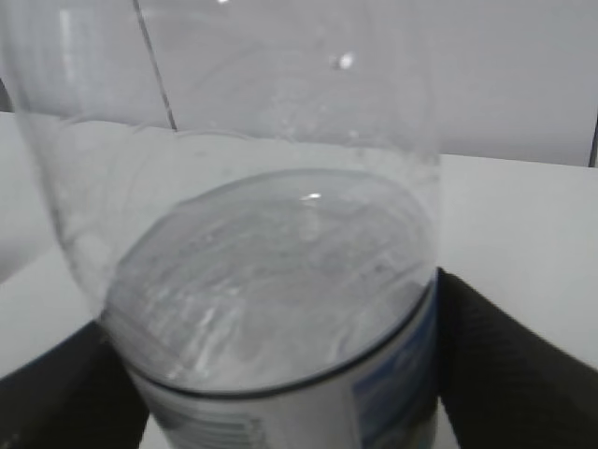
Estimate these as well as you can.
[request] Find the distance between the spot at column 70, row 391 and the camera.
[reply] 7.1 cm
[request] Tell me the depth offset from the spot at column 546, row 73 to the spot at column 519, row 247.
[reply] -6.5 cm
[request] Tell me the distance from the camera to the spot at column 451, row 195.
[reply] 30.9 cm
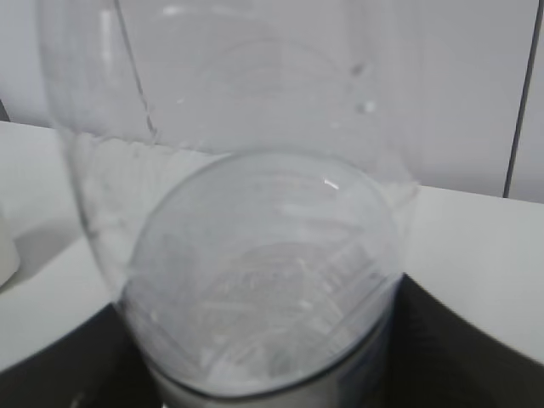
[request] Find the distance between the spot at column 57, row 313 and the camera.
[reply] 31.5 cm
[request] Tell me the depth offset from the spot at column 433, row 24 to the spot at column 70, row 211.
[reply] 11.3 cm
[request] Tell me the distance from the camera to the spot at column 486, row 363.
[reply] 6.8 cm
